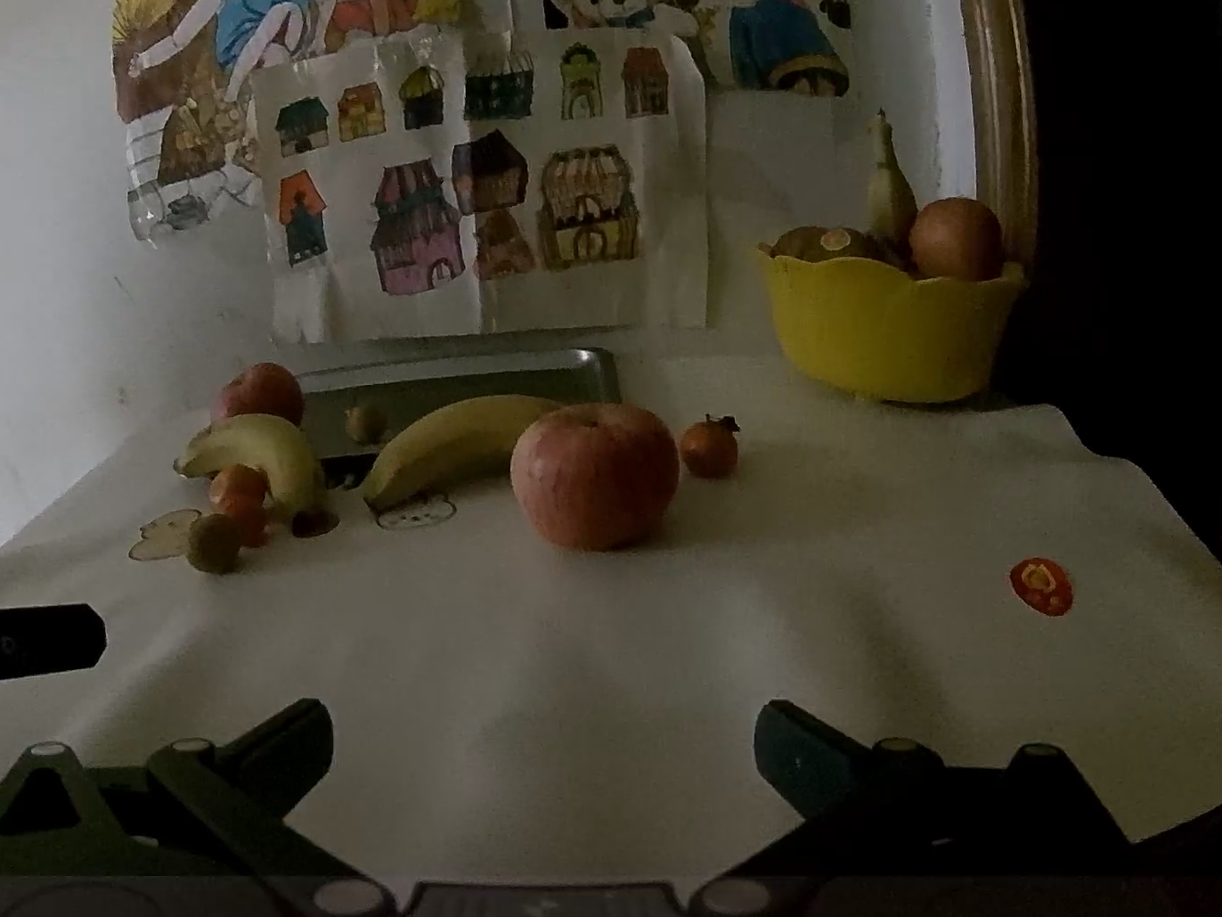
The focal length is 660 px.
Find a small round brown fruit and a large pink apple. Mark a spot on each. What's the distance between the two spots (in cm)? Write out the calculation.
Small round brown fruit: at (707, 445), depth: about 32.5 cm
Large pink apple: at (598, 469), depth: about 25.2 cm
Gap across the image: about 6.5 cm
Depth gap = 32.5 - 25.2 = 7.3 cm
Total distance = sqrt(gap across the image^2 + depth gap^2) = sqrt(6.5^2 + 7.3^2) = 9.8 cm
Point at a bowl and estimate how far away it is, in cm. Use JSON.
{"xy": [856, 323], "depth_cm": 36.3}
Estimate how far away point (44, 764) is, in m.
0.07
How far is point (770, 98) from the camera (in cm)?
43.6
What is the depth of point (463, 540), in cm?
30.1
